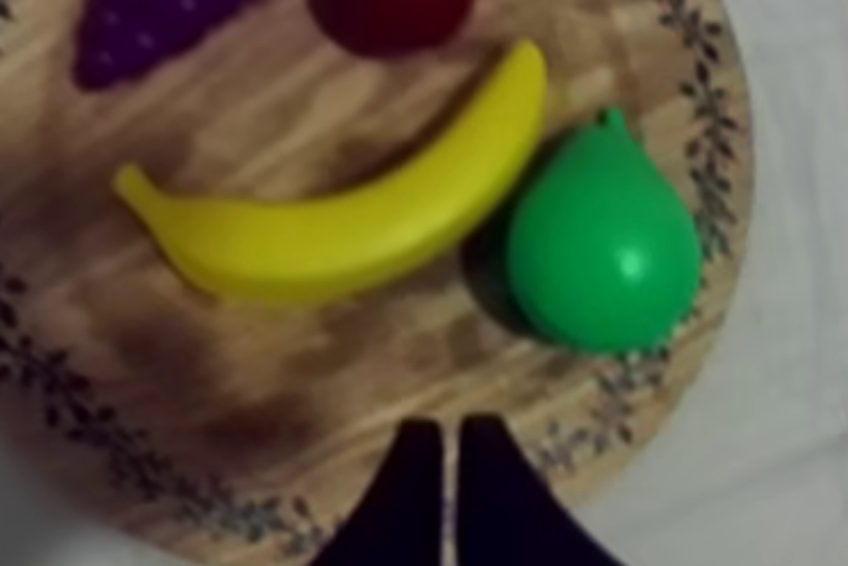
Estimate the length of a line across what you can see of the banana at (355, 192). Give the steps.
Actual size ≈ 13.4 cm
Edges: (166, 253), (539, 135)
Apparent size = √((539 - 166)² + (253 - 135)²) = 391 px
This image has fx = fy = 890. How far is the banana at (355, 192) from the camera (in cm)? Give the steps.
Distance = focal length · actual size / apparent size = 890 · 13.4 / 391 = 30.5 cm
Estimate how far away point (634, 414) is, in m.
0.339
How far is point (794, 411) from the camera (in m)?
0.377
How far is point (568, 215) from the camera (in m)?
0.284
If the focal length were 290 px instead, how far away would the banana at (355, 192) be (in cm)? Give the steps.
Distance = focal length · actual size / apparent size = 290 · 13.4 / 391 = 9.9 cm
